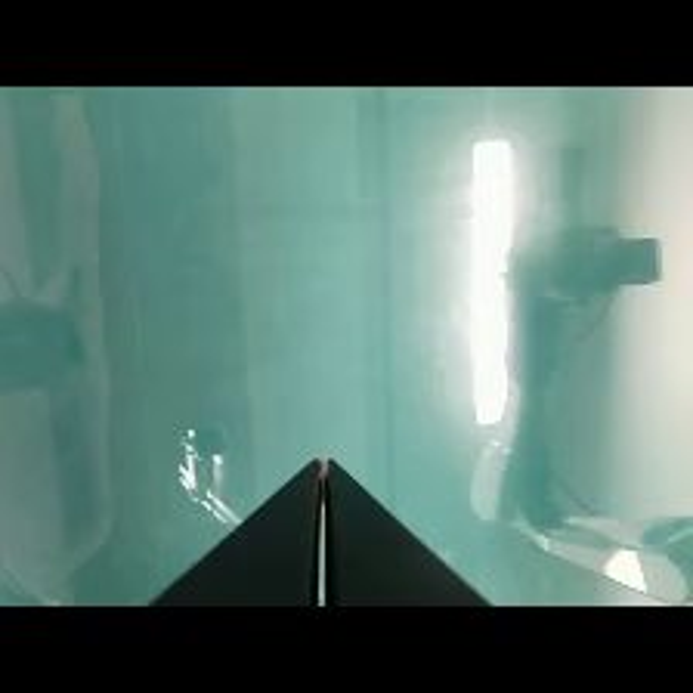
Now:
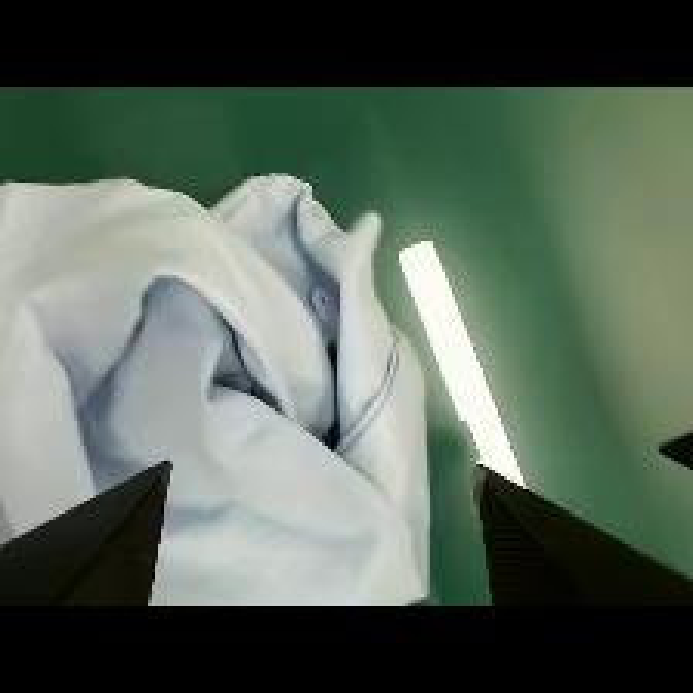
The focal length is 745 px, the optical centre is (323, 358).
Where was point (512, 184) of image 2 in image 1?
out of view
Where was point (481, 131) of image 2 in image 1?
out of view
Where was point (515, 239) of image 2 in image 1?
out of view
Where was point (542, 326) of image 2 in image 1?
out of view
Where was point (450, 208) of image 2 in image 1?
out of view
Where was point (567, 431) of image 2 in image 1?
out of view
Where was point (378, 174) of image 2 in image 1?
out of view
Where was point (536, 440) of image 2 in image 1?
out of view
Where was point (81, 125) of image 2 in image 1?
out of view
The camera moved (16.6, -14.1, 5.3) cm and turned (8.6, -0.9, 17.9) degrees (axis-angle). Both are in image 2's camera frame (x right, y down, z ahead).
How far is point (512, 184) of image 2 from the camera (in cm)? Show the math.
Match in image 1: out of view, so can't triangulate
Depth ≈ 48.4 cm
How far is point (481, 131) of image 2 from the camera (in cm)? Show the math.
Match in image 1: out of view, so can't triangulate
Depth ≈ 47.9 cm
